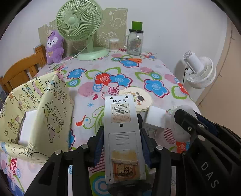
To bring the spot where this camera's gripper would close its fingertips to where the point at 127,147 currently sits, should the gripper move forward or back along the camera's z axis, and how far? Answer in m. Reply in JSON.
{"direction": "back", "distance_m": 0.035}

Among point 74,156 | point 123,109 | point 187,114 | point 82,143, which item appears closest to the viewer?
point 74,156

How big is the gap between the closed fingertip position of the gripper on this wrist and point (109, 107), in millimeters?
36

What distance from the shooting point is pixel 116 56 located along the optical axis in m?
0.408

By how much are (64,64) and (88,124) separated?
390 mm

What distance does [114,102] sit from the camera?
13.3 centimetres

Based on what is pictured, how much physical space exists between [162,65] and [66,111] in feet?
1.392

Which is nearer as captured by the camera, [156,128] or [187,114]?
[187,114]

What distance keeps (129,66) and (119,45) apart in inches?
8.76

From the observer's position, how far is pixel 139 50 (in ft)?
1.331

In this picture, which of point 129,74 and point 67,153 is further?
point 129,74

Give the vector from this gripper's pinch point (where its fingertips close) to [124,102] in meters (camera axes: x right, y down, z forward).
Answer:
(0.005, -0.039, 0.001)

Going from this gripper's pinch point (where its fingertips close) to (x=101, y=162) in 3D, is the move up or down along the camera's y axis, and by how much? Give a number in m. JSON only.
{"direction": "down", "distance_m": 0.062}

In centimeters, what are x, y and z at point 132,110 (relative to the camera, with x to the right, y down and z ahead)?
(1.5, 0.7, 12.4)

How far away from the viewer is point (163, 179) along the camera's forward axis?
40mm

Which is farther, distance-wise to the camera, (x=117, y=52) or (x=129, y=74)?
(x=117, y=52)

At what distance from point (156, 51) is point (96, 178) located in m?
0.719

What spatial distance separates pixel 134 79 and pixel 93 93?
0.438 ft

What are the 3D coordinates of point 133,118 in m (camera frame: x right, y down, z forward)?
(0.015, 0.016, 0.118)

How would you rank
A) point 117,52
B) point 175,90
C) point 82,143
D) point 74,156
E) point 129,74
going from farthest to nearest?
point 117,52
point 129,74
point 175,90
point 82,143
point 74,156

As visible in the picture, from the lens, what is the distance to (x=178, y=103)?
0.225m

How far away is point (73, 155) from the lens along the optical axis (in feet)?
0.220

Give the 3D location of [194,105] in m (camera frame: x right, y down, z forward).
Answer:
(0.228, 0.000, 0.223)

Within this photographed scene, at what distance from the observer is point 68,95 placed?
0.583ft

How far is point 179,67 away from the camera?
2.109 feet

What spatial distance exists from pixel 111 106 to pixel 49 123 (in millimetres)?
93

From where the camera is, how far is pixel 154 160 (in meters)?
0.065
